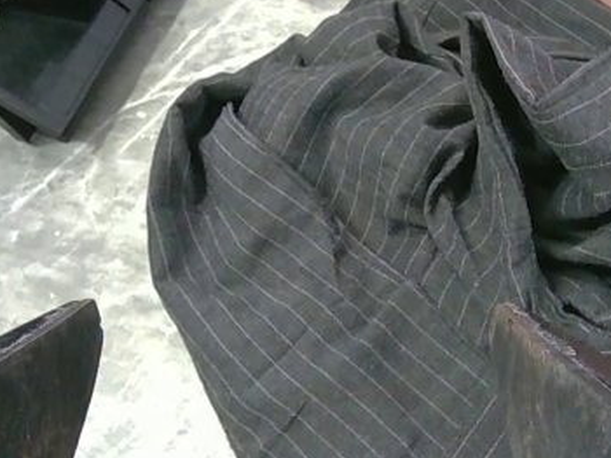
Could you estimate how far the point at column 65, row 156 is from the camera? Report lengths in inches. 19.0 in
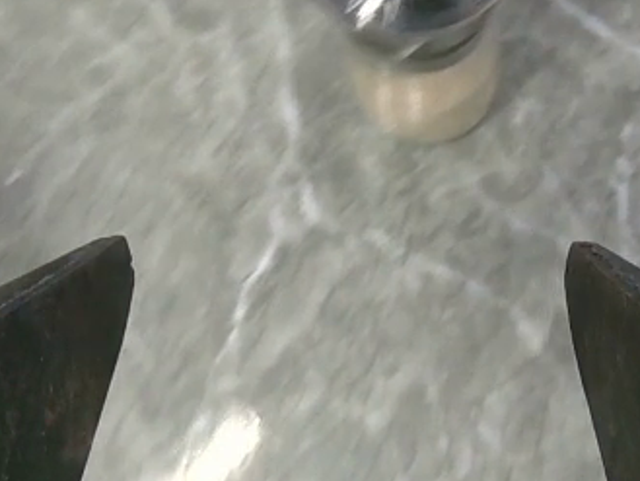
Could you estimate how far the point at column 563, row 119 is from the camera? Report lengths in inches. 12.4 in
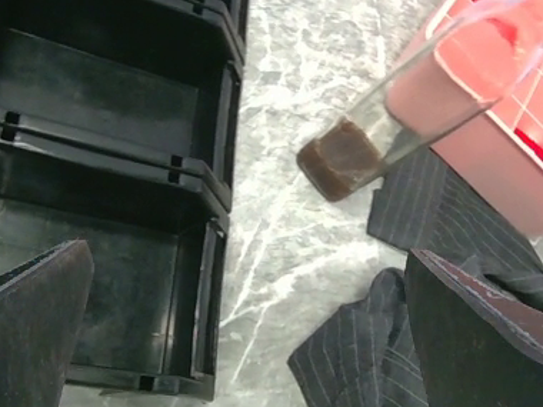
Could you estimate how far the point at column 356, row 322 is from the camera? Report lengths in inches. 15.1 in
